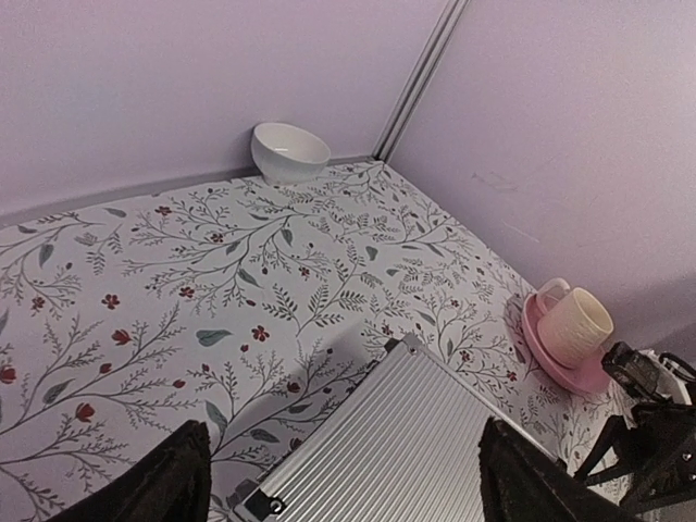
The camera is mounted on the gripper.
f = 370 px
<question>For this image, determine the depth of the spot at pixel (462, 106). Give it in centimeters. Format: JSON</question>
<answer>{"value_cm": 68.3}</answer>
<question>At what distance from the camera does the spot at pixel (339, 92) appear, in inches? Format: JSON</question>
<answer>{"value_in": 23.5}</answer>
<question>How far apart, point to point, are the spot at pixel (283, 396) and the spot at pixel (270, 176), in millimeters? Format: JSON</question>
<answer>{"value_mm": 324}</answer>
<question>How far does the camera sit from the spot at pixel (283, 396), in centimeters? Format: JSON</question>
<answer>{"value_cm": 29.3}</answer>
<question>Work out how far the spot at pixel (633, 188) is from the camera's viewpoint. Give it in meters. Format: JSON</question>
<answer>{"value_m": 0.516}</answer>
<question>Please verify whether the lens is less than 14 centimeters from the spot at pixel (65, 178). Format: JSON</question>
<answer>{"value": false}</answer>
